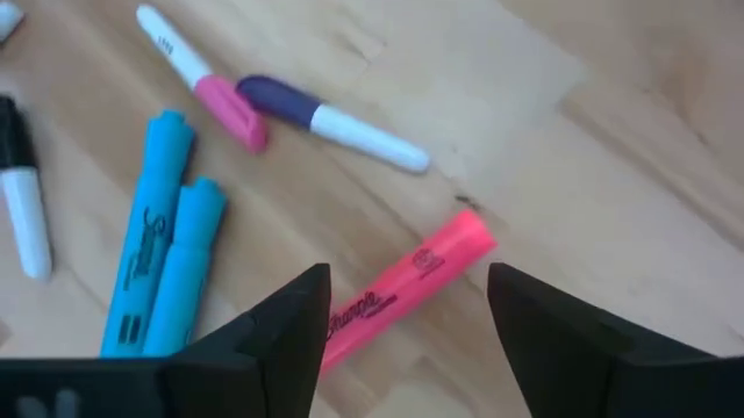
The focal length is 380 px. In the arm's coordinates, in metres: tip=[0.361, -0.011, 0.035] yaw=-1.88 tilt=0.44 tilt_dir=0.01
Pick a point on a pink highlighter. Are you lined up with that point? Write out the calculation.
Pink highlighter: at (400, 289)
Spot straight below the gripper: (414, 264)
Gap right in the picture ≈ -0.005 m
Gap up in the picture ≈ -0.010 m
Picture right, in the arm's axes = (cos(yaw), sin(yaw)) = (cos(-1.88), sin(-1.88)) = (-0.304, -0.953)
Picture up, in the arm's axes = (-sin(yaw), cos(yaw)) = (0.953, -0.304)
Move = gap right × picture right + gap up × picture up = -0.005 × (-0.304, -0.953) + (-0.010) × (0.953, -0.304) = (-0.008, 0.008) m
Target = tip + move = (0.361, -0.011) + (-0.008, 0.008) = (0.353, -0.003) m
Length of the move = √((-0.008)² + 0.008²) = 0.011 m
Lined up (within 0.02 m)? 0.011 < 0.02, so yes
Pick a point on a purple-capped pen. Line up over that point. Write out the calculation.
Purple-capped pen: at (331, 119)
Spot straight below the gripper: (414, 264)
Gap right in the picture ≈ -0.033 m
Gap up in the picture ≈ 0.059 m
Picture right, in the arm's axes = (cos(yaw), sin(yaw)) = (cos(-1.88), sin(-1.88)) = (-0.304, -0.953)
Picture up, in the arm's axes = (-sin(yaw), cos(yaw)) = (0.953, -0.304)
Move = gap right × picture right + gap up × picture up = -0.033 × (-0.304, -0.953) + 0.059 × (0.953, -0.304) = (0.066, 0.014) m
Target = tip + move = (0.361, -0.011) + (0.066, 0.014) = (0.427, 0.003) m
Length of the move = √(0.066² + 0.014²) = 0.067 m
Lined up to begin with (within 0.02 m)? 0.067 ≥ 0.02, so no
